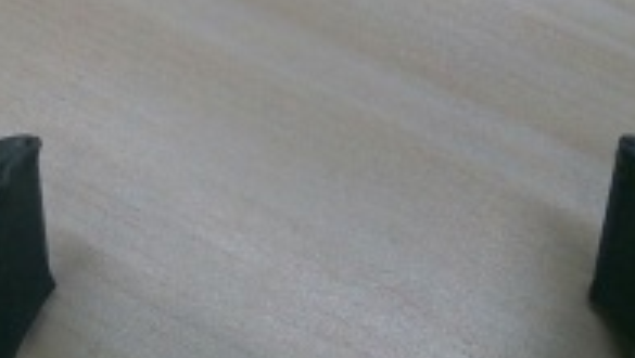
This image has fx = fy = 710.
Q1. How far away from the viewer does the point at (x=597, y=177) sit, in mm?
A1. Close to 120 millimetres.

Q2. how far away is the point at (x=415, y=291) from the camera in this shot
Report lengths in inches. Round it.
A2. Looks like 4 inches.

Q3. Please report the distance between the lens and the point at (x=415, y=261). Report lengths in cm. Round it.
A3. It's 11 centimetres away.

